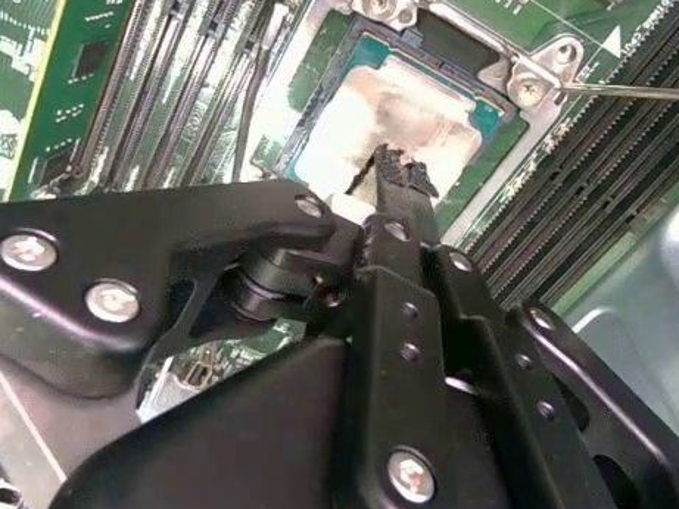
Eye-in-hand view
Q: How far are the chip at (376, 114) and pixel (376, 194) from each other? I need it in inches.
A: 1.0 inches
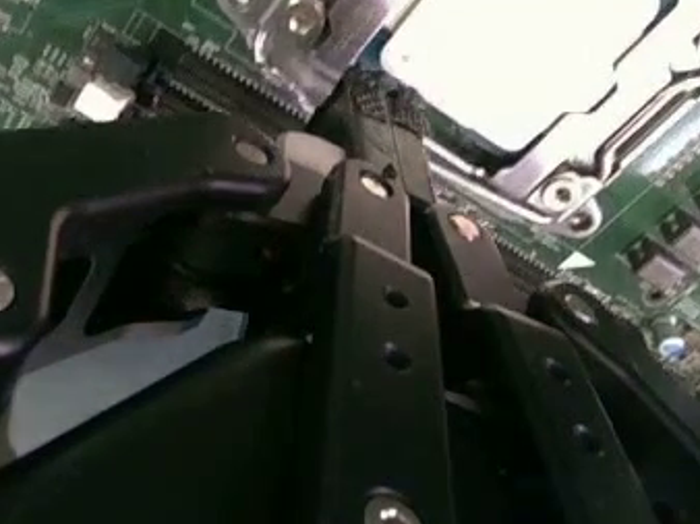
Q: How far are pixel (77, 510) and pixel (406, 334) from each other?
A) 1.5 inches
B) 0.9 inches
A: A
